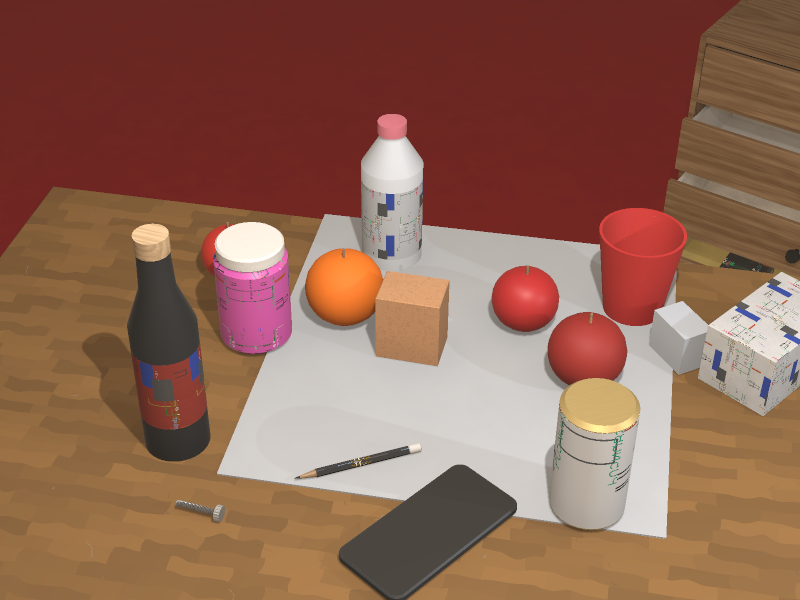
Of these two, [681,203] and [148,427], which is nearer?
[148,427]

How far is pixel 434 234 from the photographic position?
4.842ft

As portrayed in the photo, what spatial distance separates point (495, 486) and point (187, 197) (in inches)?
85.62

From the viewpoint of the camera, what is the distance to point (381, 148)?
134.9 centimetres

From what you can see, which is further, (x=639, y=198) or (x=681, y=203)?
(x=639, y=198)

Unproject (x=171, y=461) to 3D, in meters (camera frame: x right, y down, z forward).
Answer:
(-0.207, 0.147, 1.194)

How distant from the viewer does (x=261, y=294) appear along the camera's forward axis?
4.133ft

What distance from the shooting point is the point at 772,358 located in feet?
3.960

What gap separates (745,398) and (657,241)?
7.72 inches

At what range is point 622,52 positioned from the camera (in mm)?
3818

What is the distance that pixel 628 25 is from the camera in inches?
155.76

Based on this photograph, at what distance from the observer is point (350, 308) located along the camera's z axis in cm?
130.4

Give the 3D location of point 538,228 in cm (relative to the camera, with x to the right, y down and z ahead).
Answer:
(32.8, -16.9, 311.0)

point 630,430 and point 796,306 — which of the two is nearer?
point 630,430

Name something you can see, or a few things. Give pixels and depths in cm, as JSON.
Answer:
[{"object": "phone", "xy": [427, 532], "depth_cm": 111.5}, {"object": "block", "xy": [678, 337], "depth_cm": 127.1}]

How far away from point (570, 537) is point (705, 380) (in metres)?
0.251

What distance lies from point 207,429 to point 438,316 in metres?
0.243

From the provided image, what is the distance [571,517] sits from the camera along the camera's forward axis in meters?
1.121
